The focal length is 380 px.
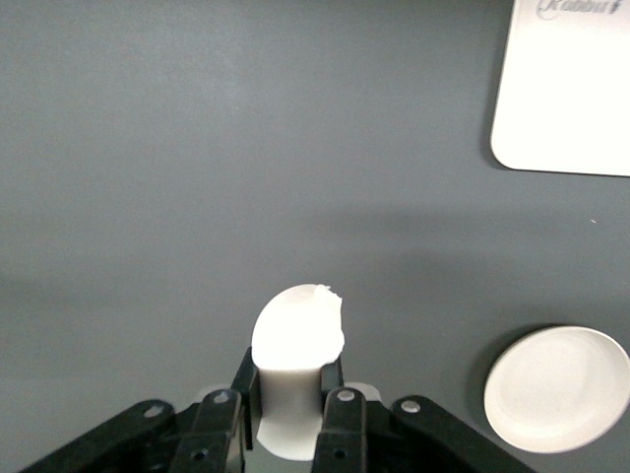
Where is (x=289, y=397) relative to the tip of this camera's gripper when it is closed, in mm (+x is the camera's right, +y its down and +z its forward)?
(0, -3, -21)

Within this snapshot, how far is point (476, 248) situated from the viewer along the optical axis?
0.472 meters

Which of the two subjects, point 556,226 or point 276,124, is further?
point 556,226

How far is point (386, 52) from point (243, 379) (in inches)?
15.15

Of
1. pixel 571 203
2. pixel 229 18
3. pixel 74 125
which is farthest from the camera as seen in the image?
pixel 571 203

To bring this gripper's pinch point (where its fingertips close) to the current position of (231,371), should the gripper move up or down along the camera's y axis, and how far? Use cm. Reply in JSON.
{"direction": "down", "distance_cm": 11.4}

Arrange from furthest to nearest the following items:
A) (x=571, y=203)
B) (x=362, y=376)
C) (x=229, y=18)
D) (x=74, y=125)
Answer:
1. (x=362, y=376)
2. (x=571, y=203)
3. (x=74, y=125)
4. (x=229, y=18)

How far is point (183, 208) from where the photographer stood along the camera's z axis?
452mm

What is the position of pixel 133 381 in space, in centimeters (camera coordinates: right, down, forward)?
(-25.2, 19.2, 51.7)

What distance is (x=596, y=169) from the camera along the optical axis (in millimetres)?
444

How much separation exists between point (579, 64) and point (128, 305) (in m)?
0.600

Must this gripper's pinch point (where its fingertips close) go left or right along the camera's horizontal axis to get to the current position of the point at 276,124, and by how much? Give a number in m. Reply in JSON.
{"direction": "left", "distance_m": 0.037}

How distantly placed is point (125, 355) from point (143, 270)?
126 millimetres

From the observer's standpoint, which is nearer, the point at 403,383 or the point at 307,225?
the point at 307,225

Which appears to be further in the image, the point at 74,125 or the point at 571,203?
the point at 571,203

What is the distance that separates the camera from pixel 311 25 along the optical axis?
0.400m

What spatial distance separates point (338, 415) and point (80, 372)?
1.755 ft

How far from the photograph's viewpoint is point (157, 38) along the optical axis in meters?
0.401

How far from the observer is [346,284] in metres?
0.482

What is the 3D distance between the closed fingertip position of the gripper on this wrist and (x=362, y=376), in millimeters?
384

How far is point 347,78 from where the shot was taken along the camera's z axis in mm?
415

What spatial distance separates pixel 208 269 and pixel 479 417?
0.433 m

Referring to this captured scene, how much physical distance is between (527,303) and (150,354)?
50.1 cm

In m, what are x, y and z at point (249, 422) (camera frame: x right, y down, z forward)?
(-0.023, 0.062, 0.129)

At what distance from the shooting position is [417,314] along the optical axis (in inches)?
19.51

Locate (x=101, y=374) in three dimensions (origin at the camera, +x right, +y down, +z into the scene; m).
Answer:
(-0.293, 0.182, 0.513)

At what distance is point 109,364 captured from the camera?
1.668 ft
